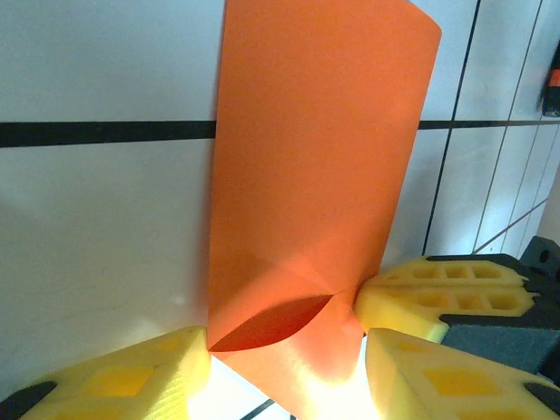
**Question:** Please tell me whether the surface at (201, 13) or the surface at (406, 84) is farther from the camera.
**Answer:** The surface at (406, 84) is more distant.

**Question:** Please tell me whether the surface at (191, 312) or the surface at (479, 211) is farther from the camera.
**Answer:** The surface at (479, 211) is more distant.

**Question:** Please tell me whether the surface at (58, 341) or the surface at (368, 269) is farther from the camera.
**Answer:** The surface at (368, 269) is more distant.

**Question:** Estimate the distance that separates the surface at (368, 269) and the surface at (201, 13). In centimetres, please.
**Answer:** My estimate is 12.0 centimetres.

**Question:** Distance of the surface at (325, 340) from the lens? In centimetres, please.
**Answer:** It's about 14.1 centimetres away.

**Question:** Report the point-to-point distance between the surface at (479, 211) and the surface at (58, 341). In centimetres, please.
**Answer:** It's about 27.2 centimetres.

**Question:** Judging from the image, how far is the surface at (325, 340) from the surface at (191, 312)? In centimetres, please.
**Answer:** I'd say 6.7 centimetres.

